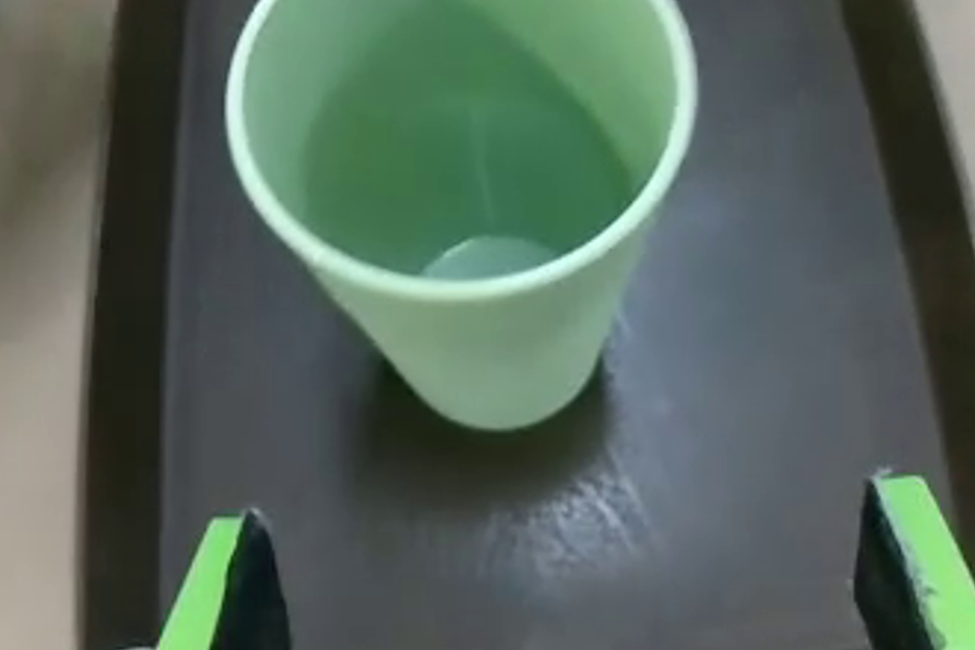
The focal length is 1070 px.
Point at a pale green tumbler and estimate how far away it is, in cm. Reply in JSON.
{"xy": [462, 87], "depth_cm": 27.1}
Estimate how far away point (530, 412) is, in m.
0.305
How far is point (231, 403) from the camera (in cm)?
33.5
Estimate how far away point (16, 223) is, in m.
0.371
